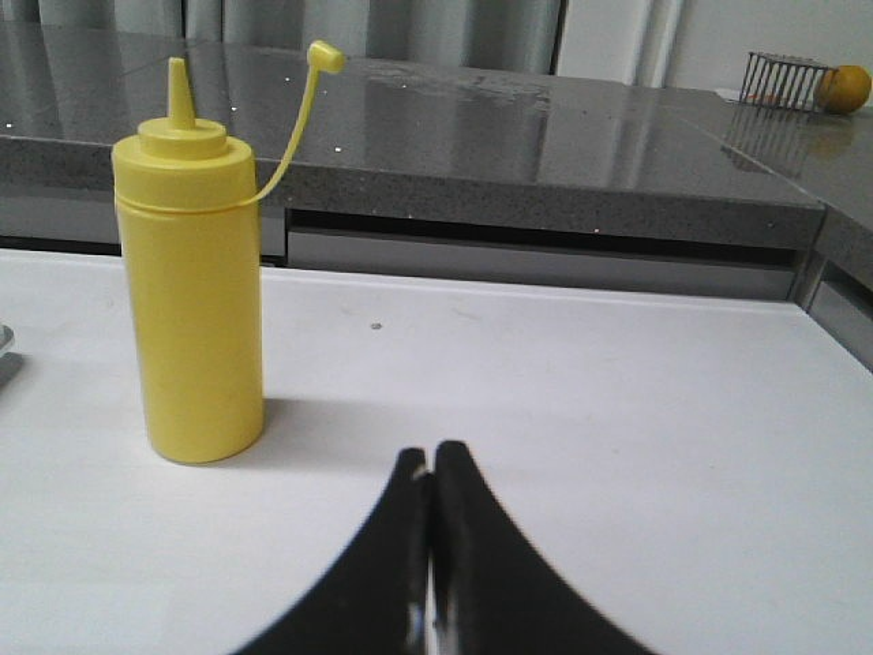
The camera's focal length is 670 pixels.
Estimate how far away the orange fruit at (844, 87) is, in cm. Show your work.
Actual size ≈ 7.0 cm
Opposite edges: (844, 66), (844, 115)
Size in the image = 115 − 66 = 49 px
Distance from the camera = focal length × actual size ÷ size in the image = 670 × 7.0 ÷ 49 = 95.7 cm
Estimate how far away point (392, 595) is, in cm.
7.1
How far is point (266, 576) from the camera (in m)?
0.30
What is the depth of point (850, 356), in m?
0.54
